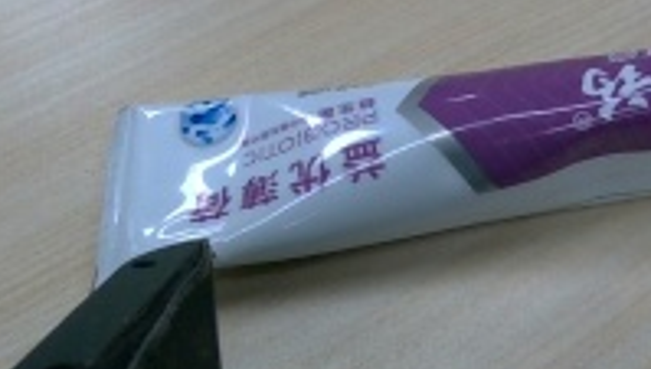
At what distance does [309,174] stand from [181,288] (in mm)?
52

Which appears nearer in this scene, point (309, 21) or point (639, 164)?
point (639, 164)

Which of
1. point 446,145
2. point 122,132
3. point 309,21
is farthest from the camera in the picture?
point 309,21

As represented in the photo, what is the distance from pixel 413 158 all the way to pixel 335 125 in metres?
0.02

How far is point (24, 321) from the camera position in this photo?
0.15 metres

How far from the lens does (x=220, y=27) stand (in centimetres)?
18.7

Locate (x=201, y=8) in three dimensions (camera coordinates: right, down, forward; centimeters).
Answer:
(-3.1, -4.5, 19.1)

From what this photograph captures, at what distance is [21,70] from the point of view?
0.606ft

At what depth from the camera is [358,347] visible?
135 mm

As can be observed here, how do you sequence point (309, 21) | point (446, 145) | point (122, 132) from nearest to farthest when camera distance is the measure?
1. point (446, 145)
2. point (122, 132)
3. point (309, 21)

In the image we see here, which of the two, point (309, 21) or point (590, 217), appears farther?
point (309, 21)

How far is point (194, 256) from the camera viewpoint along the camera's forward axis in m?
0.10

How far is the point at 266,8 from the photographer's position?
18.9 cm

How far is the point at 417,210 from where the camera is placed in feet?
0.44

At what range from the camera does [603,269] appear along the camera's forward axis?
0.451 feet

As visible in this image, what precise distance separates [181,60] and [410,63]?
5.6 cm

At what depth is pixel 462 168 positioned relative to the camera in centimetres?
13.0

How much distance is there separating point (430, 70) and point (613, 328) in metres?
0.07

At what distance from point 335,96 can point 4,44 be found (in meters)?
0.09

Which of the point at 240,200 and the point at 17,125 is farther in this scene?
the point at 17,125

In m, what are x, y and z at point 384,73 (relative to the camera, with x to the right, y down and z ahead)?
(0.015, -0.027, 0.173)

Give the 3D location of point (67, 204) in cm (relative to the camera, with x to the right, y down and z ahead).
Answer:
(-5.5, 0.5, 16.1)

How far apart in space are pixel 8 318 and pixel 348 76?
90 millimetres
